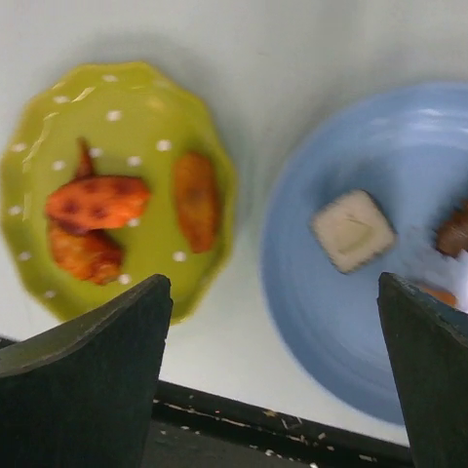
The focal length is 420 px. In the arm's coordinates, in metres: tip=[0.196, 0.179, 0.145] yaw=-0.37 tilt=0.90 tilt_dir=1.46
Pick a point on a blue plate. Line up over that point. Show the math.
Blue plate: pixel (416, 145)
Going straight down, the gripper lands at: (329, 260)
Error right in the image ≈ 0.050 m
Error up in the image ≈ 0.069 m
Image right, in the arm's axes = (cos(yaw), sin(yaw)) = (cos(-0.37), sin(-0.37)) = (0.932, -0.362)
Image up, in the arm's axes = (-sin(yaw), cos(yaw)) = (0.362, 0.932)
Move = error right × image right + error up × image up = 0.050 × (0.932, -0.362) + 0.069 × (0.362, 0.932) = (0.072, 0.046) m
Target = tip + move = (0.196, 0.179) + (0.072, 0.046) = (0.268, 0.225) m
Length of the move = √(0.072² + 0.046²) = 0.085 m
Already lined up (within 0.02 m)? 0.085 ≥ 0.02, so no
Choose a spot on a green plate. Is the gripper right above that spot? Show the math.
Green plate: pixel (115, 104)
Going straight down, the gripper lands at: (329, 260)
Error right in the image ≈ -0.157 m
Error up in the image ≈ 0.108 m
Image right, in the arm's axes = (cos(yaw), sin(yaw)) = (cos(-0.37), sin(-0.37)) = (0.932, -0.362)
Image up, in the arm's axes = (-sin(yaw), cos(yaw)) = (0.362, 0.932)
Move = error right × image right + error up × image up = -0.157 × (0.932, -0.362) + 0.108 × (0.362, 0.932) = (-0.107, 0.157) m
Target = tip + move = (0.196, 0.179) + (-0.107, 0.157) = (0.089, 0.336) m
Length of the move = √((-0.107)² + 0.157²) = 0.190 m
Lined up (within 0.02 m)? 0.190 ≥ 0.02, so no
